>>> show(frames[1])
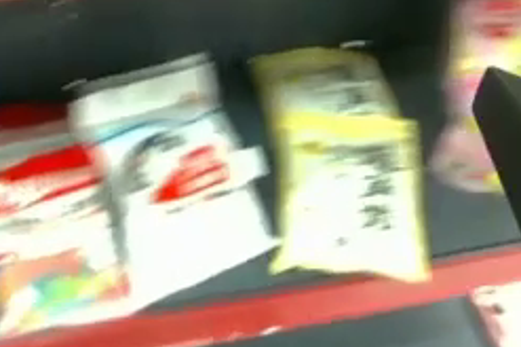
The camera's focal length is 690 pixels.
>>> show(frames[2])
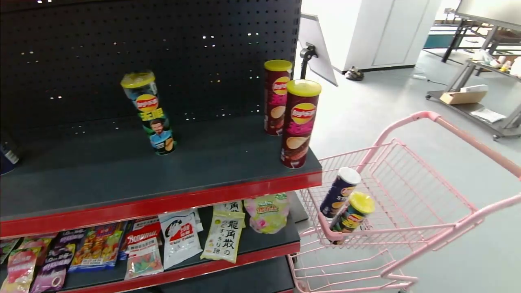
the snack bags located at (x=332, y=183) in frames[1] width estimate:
14.6 cm
